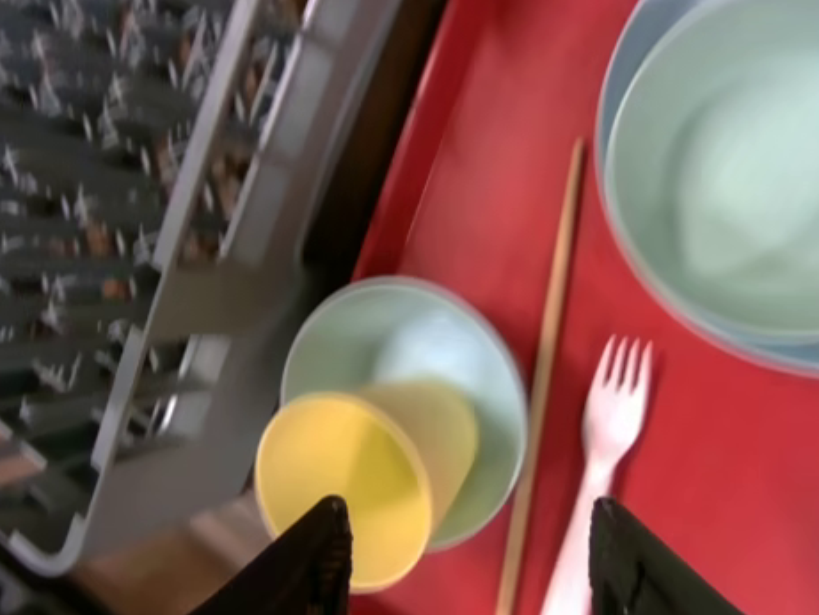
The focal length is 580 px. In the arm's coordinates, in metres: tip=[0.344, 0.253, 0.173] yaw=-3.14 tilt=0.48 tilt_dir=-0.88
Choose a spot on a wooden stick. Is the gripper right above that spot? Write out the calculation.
Wooden stick: pixel (564, 251)
Spot straight below the gripper: (594, 365)
Gap right in the picture ≈ -0.014 m
Gap up in the picture ≈ 0.052 m
Picture right, in the arm's axes = (cos(yaw), sin(yaw)) = (cos(-3.14), sin(-3.14)) = (-1.000, -0.002)
Picture up, in the arm's axes = (-sin(yaw), cos(yaw)) = (0.002, -1.000)
Move = gap right * picture right + gap up * picture up = -0.014 * (-1.000, -0.002) + 0.052 * (0.002, -1.000) = (0.014, -0.052) m
New position = tip + move = (0.344, 0.253) + (0.014, -0.052) = (0.358, 0.201) m
Distance to move = sqrt(0.014^2 + (-0.052)^2) = 0.054 m
Lined up (within 0.02 m)? 0.054 >= 0.02, so no
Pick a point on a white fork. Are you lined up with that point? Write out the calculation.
White fork: pixel (619, 391)
Spot straight below the gripper: (594, 365)
Gap right in the picture ≈ 0.012 m
Gap up in the picture ≈ -0.011 m
Picture right, in the arm's axes = (cos(yaw), sin(yaw)) = (cos(-3.14), sin(-3.14)) = (-1.000, -0.002)
Picture up, in the arm's axes = (-sin(yaw), cos(yaw)) = (0.002, -1.000)
Move = gap right * picture right + gap up * picture up = 0.012 * (-1.000, -0.002) + (-0.011) * (0.002, -1.000) = (-0.012, 0.011) m
New position = tip + move = (0.344, 0.253) + (-0.012, 0.011) = (0.332, 0.264) m
Distance to move = sqrt((-0.012)^2 + 0.011^2) = 0.016 m
Lined up (within 0.02 m)? 0.016 < 0.02, so yes
